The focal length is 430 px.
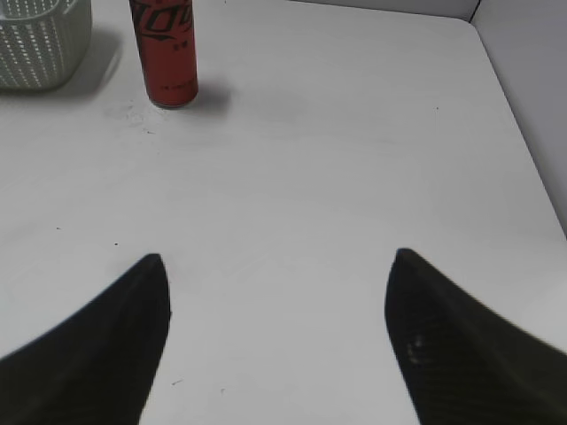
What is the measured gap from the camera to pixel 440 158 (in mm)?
454

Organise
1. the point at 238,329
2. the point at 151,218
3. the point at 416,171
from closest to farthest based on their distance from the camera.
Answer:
1. the point at 238,329
2. the point at 151,218
3. the point at 416,171

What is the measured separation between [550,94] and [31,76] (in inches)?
20.95

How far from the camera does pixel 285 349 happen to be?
318 mm

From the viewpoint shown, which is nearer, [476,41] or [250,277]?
[250,277]

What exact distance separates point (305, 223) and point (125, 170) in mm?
175

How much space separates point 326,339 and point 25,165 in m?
0.311

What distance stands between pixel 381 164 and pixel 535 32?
0.243 metres

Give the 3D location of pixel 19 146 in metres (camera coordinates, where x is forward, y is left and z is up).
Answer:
(0.415, 0.252, 0.047)

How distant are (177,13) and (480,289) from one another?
35.0 centimetres

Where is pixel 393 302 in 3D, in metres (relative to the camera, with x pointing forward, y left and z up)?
(0.116, -0.029, -0.028)

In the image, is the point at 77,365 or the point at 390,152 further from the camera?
the point at 390,152

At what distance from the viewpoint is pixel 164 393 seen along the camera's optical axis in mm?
294

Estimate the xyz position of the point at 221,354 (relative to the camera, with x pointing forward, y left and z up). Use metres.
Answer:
(0.312, 0.046, -0.113)

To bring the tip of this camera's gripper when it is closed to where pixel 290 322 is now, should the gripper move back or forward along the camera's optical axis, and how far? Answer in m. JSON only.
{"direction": "forward", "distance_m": 0.209}

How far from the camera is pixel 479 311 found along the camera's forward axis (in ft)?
0.287

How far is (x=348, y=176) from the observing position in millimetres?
427

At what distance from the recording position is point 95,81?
18.95 inches

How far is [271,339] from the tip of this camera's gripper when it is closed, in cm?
21.6

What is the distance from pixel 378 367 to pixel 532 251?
0.185m

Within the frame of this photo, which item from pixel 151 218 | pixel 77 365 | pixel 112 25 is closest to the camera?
pixel 77 365

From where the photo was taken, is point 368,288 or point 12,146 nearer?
point 368,288

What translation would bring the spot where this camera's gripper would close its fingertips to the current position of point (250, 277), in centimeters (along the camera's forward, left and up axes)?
(23.0, 2.7, -4.0)

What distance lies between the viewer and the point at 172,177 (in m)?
0.408

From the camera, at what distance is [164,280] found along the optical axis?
11.5cm

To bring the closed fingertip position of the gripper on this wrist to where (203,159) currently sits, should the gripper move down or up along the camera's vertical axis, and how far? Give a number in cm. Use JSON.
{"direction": "up", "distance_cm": 6.1}

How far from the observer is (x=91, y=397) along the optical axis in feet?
0.241
